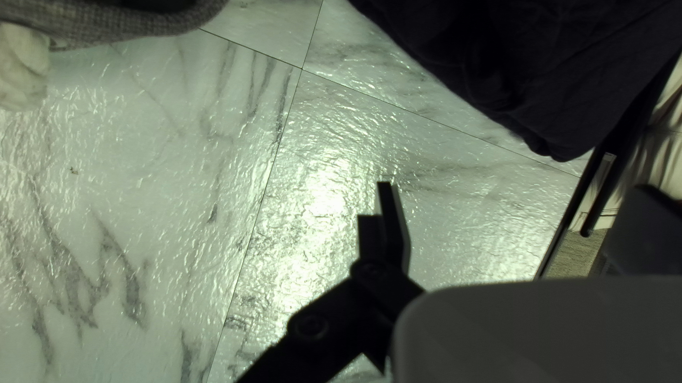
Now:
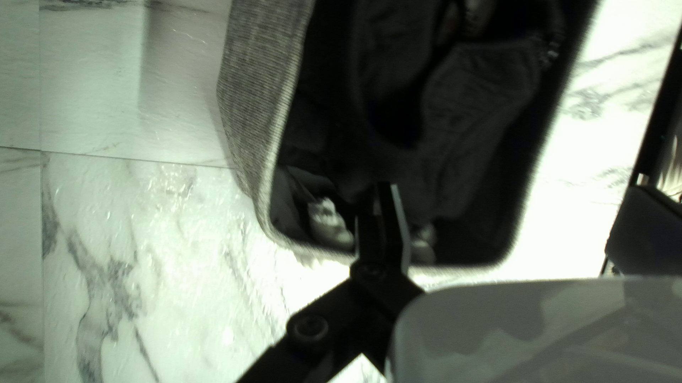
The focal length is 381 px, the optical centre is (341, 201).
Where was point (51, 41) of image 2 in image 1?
out of view
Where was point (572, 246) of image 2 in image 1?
[514, 222]
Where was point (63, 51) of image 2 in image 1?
out of view
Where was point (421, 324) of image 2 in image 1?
on the gripper
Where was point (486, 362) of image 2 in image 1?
on the gripper
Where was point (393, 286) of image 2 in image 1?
on the gripper
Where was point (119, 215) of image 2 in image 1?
out of view
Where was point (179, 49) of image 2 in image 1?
out of view
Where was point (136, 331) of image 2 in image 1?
out of view
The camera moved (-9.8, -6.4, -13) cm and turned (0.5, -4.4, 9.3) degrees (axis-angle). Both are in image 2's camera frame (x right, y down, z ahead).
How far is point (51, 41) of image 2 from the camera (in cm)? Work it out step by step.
Same point in image 1: out of view, so can't triangulate
Estimated depth ≈ 24.7 cm
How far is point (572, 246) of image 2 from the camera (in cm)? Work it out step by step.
Same point in image 1: (514, 222)
Lens distortion: small
Without the rotation = (514, 222) rotated by (-0.5, 4.4, -9.3) degrees = (552, 194)
Shift in y = 194 - 246 = -52 px
Pixels from centre = 194 - 201 = -7 px
Depth = (focal length * move down - pixels from centre * move ahead) / shift = (381 * (-6.4) - (-7) * (-13)) / (-52) = (-2438.4 - 91) / (-52) = -2529.4 / (-52) = 48.6 cm
